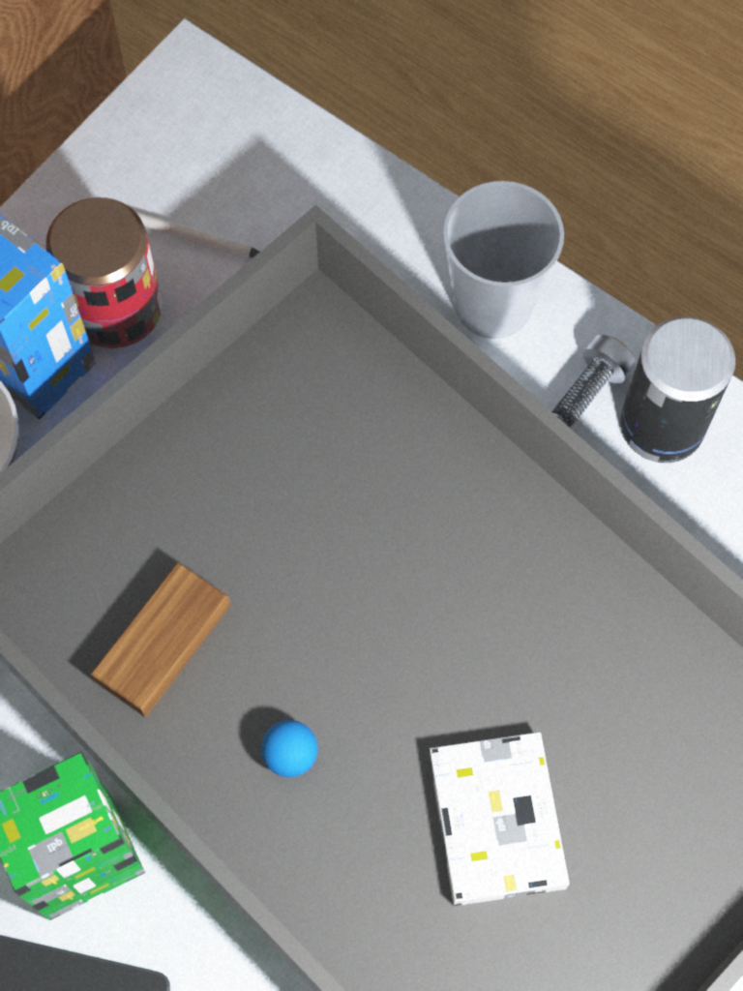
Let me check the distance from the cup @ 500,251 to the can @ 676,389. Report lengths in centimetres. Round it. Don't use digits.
Twenty-two centimetres
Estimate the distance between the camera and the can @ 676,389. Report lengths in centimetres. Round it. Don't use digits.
One hundred nineteen centimetres
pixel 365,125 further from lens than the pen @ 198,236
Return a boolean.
True
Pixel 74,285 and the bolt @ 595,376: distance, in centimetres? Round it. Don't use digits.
Forty centimetres
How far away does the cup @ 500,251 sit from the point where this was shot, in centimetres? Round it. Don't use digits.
One hundred thirty-four centimetres
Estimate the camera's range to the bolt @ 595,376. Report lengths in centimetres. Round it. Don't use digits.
One hundred thirty centimetres
